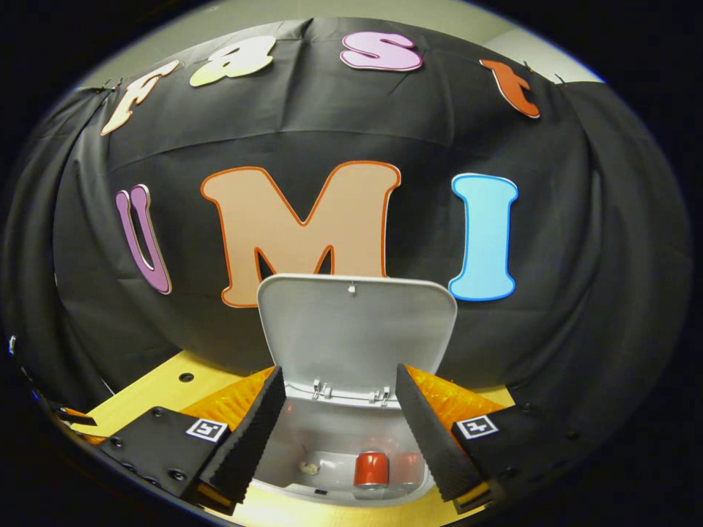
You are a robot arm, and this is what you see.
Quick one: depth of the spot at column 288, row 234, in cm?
39 centimeters.

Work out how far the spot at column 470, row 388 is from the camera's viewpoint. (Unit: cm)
50 centimeters.

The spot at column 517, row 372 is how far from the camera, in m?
0.47 meters.

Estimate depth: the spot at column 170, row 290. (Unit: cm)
40 centimeters.

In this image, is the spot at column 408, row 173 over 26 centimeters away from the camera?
Yes.

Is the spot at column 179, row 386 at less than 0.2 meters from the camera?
No.

